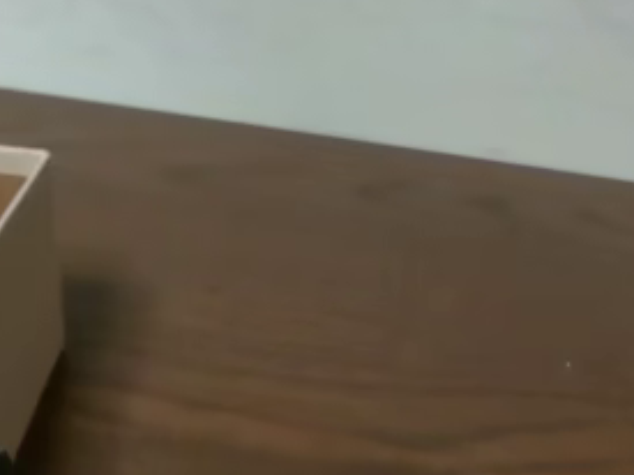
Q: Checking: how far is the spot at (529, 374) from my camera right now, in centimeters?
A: around 38.5 cm
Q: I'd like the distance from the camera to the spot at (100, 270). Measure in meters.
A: around 0.425 m
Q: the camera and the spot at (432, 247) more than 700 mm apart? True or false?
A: false
